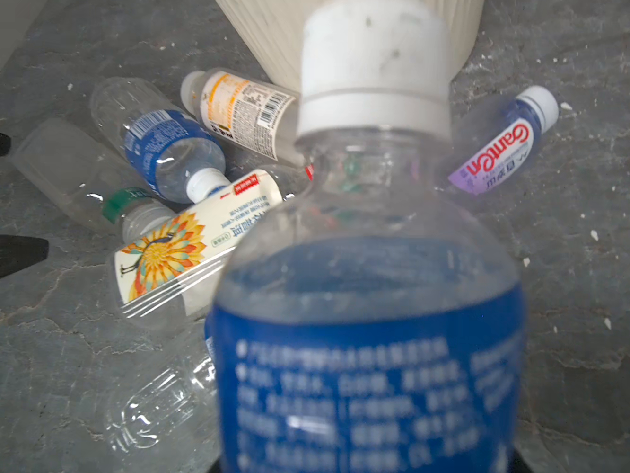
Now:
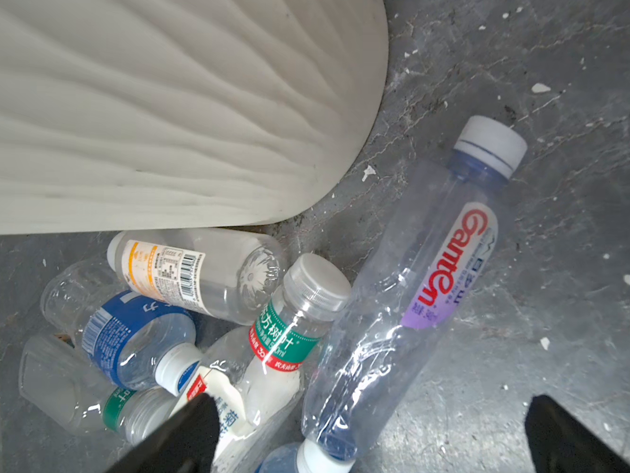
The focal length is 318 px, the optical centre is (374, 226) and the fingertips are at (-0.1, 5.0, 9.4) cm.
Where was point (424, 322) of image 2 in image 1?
[464, 185]
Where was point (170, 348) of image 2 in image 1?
[204, 167]
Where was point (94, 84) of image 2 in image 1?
out of view
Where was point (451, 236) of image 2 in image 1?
[503, 134]
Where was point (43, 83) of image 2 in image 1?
out of view
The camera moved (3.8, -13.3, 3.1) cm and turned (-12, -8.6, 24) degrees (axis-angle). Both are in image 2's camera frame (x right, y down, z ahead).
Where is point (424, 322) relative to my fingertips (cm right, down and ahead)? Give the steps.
Same point in image 1: (464, 185)
Lens distortion: small
With the camera's turn undone = (464, 185) rotated by (12, 8.6, -24) degrees = (482, 63)
Shift in y = 63 - 322 = -259 px
Pixels from centre = 63 - 226 = -163 px
Depth = (focal length * move down - pixels from centre * move ahead) / shift = (318 * (-13.3) - (-163) * 3.1) / (-259) = (-4229.4 - (-505.3)) / (-259) = -3724.1 / (-259) = 14.4 cm
Right of the camera: about 2.3 cm
Down from the camera: about 4.1 cm
Offset = (right, down, depth) - fingertips = (2.3, 4.1, 14.4) - (-0.1, 5.0, 9.4) = (2.4, -0.9, 5.0) cm
Between the fingers? no
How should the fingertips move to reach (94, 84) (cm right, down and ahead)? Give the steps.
Same point in image 1: out of view, so can't triangulate
Depth: about 8.3 cm
Right of the camera: about -7.3 cm
Down from the camera: about -3.5 cm
Offset = (right, down, depth) - fingertips = (-7.3, -3.5, 8.3) - (-0.1, 5.0, 9.4) = (-7.2, -8.5, -1.1) cm
Between the fingers? no
